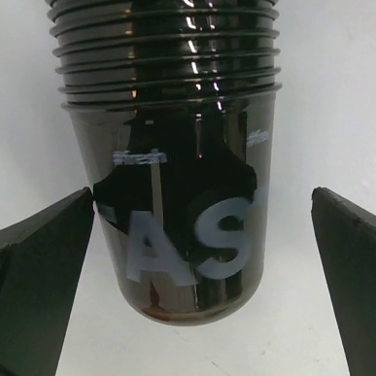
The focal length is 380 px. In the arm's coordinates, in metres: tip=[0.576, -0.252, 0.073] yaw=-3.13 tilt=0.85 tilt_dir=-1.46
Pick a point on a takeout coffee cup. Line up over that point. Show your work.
Takeout coffee cup: pixel (182, 102)
Going straight down, the gripper lands at: (200, 198)
Gap right in the image: about -0.001 m
Gap up in the image: about 0.034 m
Image right, in the arm's axes = (cos(yaw), sin(yaw)) = (cos(-3.13), sin(-3.13)) = (-1.000, -0.012)
Image up, in the arm's axes = (-sin(yaw), cos(yaw)) = (0.012, -1.000)
Move = gap right * image right + gap up * image up = -0.001 * (-1.000, -0.012) + 0.034 * (0.012, -1.000) = (0.001, -0.034) m
Goal = tip + move = (0.576, -0.252) + (0.001, -0.034) = (0.577, -0.286) m
Distance to move = sqrt(0.001^2 + (-0.034)^2) = 0.034 m
Already lined up (within 0.02 m)? 0.034 >= 0.02, so no
